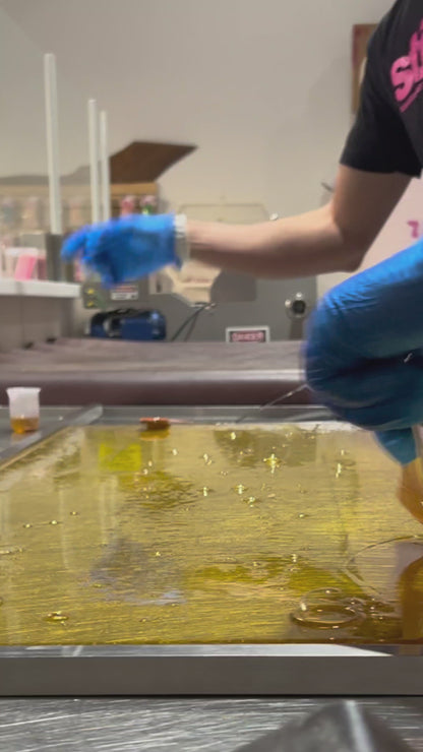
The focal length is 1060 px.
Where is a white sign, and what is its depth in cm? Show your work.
Position in the image: (247, 334)
Opposite edges: (226, 333), (269, 334)
Size in the image = √((269 − 226)² + (334 − 333)²) = 43 px
True size ≈ 12.1 cm
Depth = focal length × true size ÷ size in the image = 1060 × 12.1 ÷ 43 = 298.3 cm
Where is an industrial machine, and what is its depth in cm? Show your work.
Position in the image: (217, 295)
Opposite edges: (82, 289), (314, 299)
Size in the image = √((314 − 82)² + (299 − 289)²) = 232 px
True size ≈ 65.7 cm
Depth = focal length × true size ÷ size in the image = 1060 × 65.7 ÷ 232 = 300.2 cm
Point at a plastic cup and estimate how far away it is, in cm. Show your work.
Position in the image: (23, 409)
Opposite edges: (22, 386), (24, 433)
Size in the image = √((24 − 22)² + (433 − 386)²) = 47 px
True size ≈ 7.5 cm
Depth = focal length × true size ÷ size in the image = 1060 × 7.5 ÷ 47 = 169.1 cm
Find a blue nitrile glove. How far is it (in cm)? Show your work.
Position in the image: (126, 247)
Opposite edges: (62, 255), (177, 240)
Size in the image = √((177 − 62)² + (255 − 240)²) = 116 px
True size ≈ 16.8 cm
Depth = focal length × true size ÷ size in the image = 1060 × 16.8 ÷ 116 = 153.5 cm
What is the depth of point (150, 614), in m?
1.138
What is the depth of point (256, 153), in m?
3.106
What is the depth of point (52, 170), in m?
2.530
